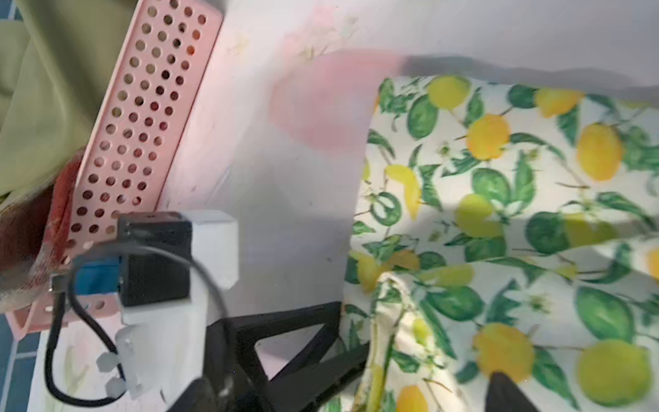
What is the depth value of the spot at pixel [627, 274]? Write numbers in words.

eighteen centimetres

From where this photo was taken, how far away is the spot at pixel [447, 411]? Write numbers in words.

twenty centimetres

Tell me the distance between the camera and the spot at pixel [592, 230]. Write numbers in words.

nineteen centimetres

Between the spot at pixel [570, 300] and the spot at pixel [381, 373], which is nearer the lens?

the spot at pixel [570, 300]

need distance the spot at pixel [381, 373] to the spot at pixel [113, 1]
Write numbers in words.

thirty-seven centimetres

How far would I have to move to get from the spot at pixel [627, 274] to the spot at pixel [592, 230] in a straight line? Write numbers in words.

two centimetres

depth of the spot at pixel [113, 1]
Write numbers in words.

thirty-seven centimetres

